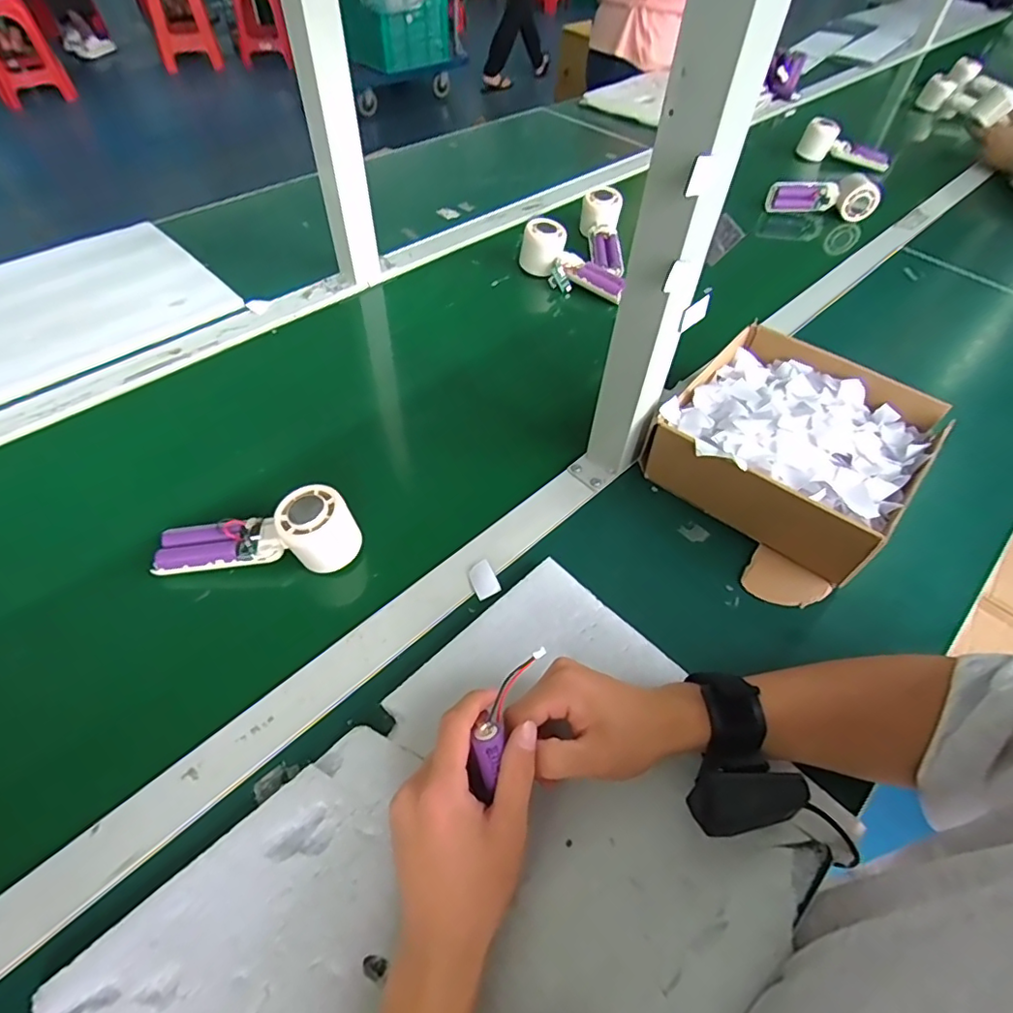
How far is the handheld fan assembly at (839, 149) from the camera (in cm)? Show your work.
Edge pixels: (800, 137), (890, 160)
Actual size ≈ 17.7 cm
Size in the image = √((890 − 800)² + (160 − 137)²) = 93 px
Focal length ≈ 550 px
Distance = focal length × actual size / size in the image = 550 × 17.7 / 93 = 104.7 cm
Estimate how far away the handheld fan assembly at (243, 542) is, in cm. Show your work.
Edge pixels: (160, 535), (361, 533)
Actual size ≈ 16.7 cm
Size in the image = √((361 − 160)² + (535 − 533)²) = 201 px
Distance = focal length × actual size / size in the image = 550 × 16.7 / 201 = 45.7 cm
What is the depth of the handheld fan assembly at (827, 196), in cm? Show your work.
Edge pixels: (765, 198), (881, 197)
Actual size ≈ 19.4 cm
Size in the image = √((881 − 765)² + (198 − 197)²) = 116 px
Distance = focal length × actual size / size in the image = 550 × 19.4 / 116 = 92.0 cm
